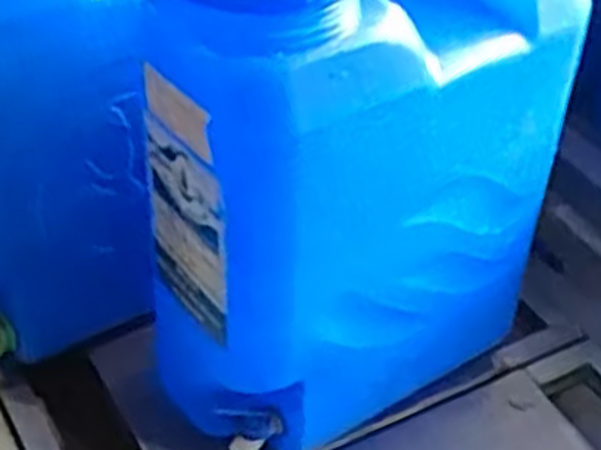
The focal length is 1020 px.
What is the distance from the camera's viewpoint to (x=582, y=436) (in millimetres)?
925

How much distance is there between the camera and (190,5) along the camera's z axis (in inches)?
25.75

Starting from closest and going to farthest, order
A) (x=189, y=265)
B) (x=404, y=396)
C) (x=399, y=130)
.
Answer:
(x=399, y=130) < (x=189, y=265) < (x=404, y=396)

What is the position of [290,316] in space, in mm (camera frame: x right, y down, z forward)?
(-7, 67, 746)

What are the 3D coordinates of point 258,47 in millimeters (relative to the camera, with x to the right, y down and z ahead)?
(-25, -107, 631)

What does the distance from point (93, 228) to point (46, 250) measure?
4.4 centimetres

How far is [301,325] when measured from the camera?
75.5cm

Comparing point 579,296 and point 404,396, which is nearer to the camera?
point 404,396

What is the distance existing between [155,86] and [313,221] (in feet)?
0.44

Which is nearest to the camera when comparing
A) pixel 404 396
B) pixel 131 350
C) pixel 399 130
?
pixel 399 130

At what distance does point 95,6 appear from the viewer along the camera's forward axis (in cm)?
76.7

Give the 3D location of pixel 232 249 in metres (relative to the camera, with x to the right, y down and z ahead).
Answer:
(-0.046, 0.017, 0.703)

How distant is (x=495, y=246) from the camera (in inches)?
33.06

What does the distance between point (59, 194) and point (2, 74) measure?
0.11 m

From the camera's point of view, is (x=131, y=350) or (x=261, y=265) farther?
(x=131, y=350)

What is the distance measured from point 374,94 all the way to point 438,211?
12.3 cm

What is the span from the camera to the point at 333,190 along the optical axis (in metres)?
0.67

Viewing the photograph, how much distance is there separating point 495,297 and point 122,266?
33.3 cm

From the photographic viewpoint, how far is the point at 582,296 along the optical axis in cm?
104.8

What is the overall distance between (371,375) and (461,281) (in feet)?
0.36

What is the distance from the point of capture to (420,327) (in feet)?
2.71

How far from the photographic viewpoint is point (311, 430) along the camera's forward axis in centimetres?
86.2
